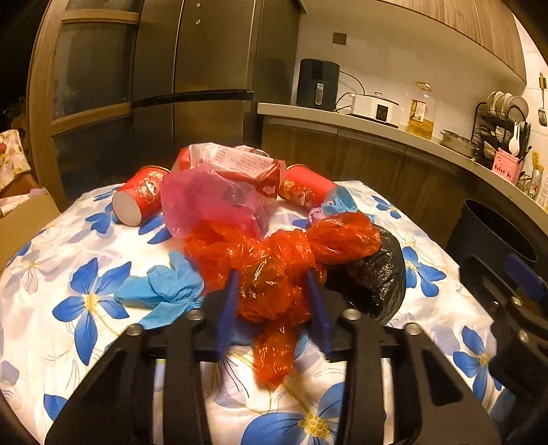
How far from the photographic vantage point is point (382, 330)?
0.223ft

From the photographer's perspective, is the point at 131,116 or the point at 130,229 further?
the point at 131,116

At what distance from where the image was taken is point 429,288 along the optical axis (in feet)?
0.64

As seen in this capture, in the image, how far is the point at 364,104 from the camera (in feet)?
2.85

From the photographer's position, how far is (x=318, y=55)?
1.01 m

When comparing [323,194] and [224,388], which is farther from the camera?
[323,194]

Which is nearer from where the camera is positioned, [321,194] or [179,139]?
[321,194]

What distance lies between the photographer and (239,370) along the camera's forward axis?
0.12 m

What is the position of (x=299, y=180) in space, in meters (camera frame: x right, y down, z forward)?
(0.040, -0.064, 0.304)

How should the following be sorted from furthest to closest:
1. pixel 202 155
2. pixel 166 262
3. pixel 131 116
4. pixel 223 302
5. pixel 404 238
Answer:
pixel 131 116, pixel 404 238, pixel 202 155, pixel 166 262, pixel 223 302

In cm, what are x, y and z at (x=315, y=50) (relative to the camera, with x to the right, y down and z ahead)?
(27.9, -111.7, 99.7)

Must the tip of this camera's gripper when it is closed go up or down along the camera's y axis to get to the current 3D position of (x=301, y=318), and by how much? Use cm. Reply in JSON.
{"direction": "down", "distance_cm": 2.0}

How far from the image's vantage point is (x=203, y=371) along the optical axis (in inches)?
4.44

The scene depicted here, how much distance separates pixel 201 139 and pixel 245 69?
1.134 ft

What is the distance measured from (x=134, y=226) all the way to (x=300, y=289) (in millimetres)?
234

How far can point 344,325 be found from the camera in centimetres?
7.2

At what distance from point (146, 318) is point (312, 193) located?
0.25 m

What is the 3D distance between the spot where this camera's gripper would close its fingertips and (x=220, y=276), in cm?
3.6

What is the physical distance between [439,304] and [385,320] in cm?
13.6

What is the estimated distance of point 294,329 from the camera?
0.407ft

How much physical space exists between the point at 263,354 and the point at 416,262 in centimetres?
24.1

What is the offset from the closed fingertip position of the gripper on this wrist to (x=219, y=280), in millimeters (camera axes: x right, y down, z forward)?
(-35, 4, 7)

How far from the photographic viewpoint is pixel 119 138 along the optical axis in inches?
35.78

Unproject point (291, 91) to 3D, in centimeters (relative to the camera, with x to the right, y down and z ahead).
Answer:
(12.7, -86.5, 118.1)

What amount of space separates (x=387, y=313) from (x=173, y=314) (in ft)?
0.48

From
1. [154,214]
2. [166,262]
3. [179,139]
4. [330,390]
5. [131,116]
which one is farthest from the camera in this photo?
[131,116]

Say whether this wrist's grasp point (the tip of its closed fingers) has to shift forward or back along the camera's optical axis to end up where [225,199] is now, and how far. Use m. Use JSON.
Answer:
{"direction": "forward", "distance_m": 0.034}
